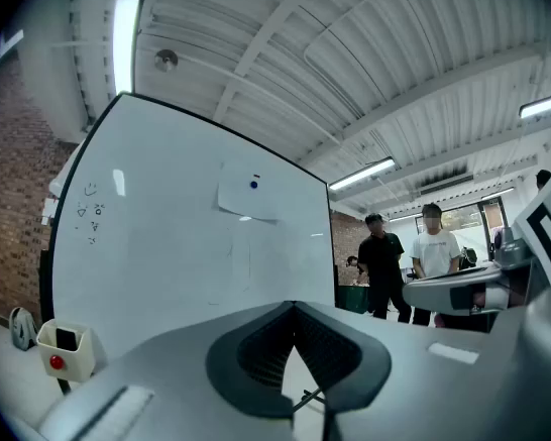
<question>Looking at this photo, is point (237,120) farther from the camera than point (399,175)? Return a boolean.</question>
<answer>false</answer>
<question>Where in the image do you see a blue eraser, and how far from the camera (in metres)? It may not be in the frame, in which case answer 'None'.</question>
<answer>None</answer>
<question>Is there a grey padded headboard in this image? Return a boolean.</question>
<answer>false</answer>
